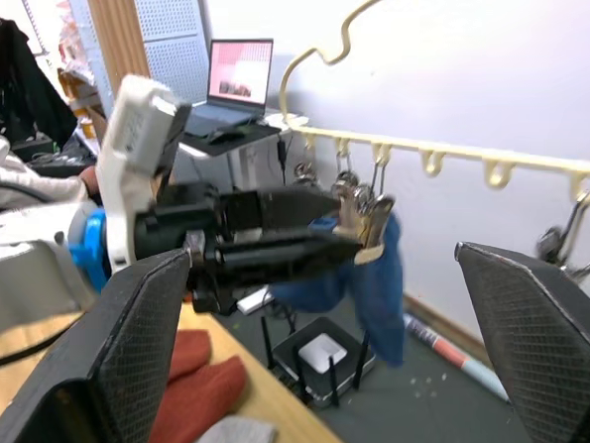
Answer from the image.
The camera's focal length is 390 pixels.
How far away from the viewer does the spot at pixel (536, 291) sit? Use a full sentence. The range from the camera to the spot at pixel (536, 291) is 7.4 centimeters.
Estimate the camera's range to the spot at pixel (212, 426). Use a full sentence. The range from the camera to the spot at pixel (212, 426) is 34.8 centimeters.
Can you estimate how far the spot at pixel (140, 244) is from the spot at pixel (212, 426)? Use a full sentence. The Euclidean distance from the spot at pixel (212, 426) to the spot at pixel (140, 244) measures 23.8 centimeters.
the depth at the spot at pixel (103, 435)? Use a full sentence. The camera's distance to the spot at pixel (103, 435) comes out to 6.2 centimeters.
Of the spot at pixel (165, 262) and the spot at pixel (101, 332), which has the smaller depth? Use a full sentence. Of the spot at pixel (165, 262) and the spot at pixel (101, 332), nearest the camera position is the spot at pixel (101, 332).
At what distance from the camera does the spot at pixel (1, 221) appear? Use a full sentence. From the lens, the spot at pixel (1, 221) is about 20.5 centimeters away.
Is the spot at pixel (140, 244) nearer than 10 centimeters to the camera or not? (Y/N) N
Please estimate how far the spot at pixel (536, 291) lies from the spot at pixel (101, 332). Use a full sentence. A string stretched from the spot at pixel (536, 291) to the spot at pixel (101, 332) would measure 7.9 centimeters.
